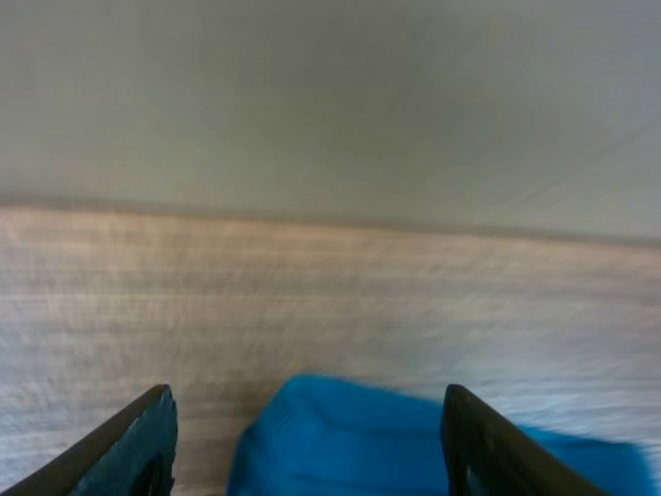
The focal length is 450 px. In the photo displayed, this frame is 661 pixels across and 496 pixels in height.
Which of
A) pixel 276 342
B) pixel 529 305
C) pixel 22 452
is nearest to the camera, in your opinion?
pixel 22 452

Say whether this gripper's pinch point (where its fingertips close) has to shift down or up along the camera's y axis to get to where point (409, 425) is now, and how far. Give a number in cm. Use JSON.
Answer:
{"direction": "down", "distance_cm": 3.0}

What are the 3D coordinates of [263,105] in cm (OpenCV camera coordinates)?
(-1.9, -4.0, 12.5)

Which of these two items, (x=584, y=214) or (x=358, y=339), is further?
(x=584, y=214)

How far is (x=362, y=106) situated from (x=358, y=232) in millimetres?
76

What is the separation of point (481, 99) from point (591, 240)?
0.15 m

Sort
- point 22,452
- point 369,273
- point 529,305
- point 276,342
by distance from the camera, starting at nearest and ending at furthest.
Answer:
point 22,452 → point 276,342 → point 369,273 → point 529,305

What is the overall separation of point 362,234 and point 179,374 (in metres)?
0.09

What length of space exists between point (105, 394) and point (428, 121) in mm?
133

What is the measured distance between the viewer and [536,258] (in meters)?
0.23

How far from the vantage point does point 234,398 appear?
152 millimetres

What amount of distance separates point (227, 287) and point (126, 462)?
10.0 cm

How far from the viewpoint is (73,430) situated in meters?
0.13

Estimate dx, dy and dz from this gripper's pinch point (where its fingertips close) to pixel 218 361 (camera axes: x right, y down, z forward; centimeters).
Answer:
(-3.5, 0.6, 6.0)

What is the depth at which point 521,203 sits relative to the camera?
0.643 ft

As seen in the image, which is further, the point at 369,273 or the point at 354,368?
the point at 369,273

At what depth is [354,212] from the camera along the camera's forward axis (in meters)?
0.19

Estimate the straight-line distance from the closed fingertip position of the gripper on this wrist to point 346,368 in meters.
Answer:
0.08

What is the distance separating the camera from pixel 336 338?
17.3 cm

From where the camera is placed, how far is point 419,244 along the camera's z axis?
205 mm

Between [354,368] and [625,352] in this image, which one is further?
[625,352]

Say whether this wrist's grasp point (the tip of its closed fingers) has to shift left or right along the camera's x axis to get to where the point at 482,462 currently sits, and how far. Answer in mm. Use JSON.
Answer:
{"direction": "right", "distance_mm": 30}

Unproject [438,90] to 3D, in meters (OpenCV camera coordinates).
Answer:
(0.030, -0.044, 0.127)

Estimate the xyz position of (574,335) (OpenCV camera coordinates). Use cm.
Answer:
(11.4, 4.1, 21.3)

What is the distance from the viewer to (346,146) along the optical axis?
0.14 metres

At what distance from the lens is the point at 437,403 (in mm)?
173

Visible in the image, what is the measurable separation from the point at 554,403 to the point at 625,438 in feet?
0.12
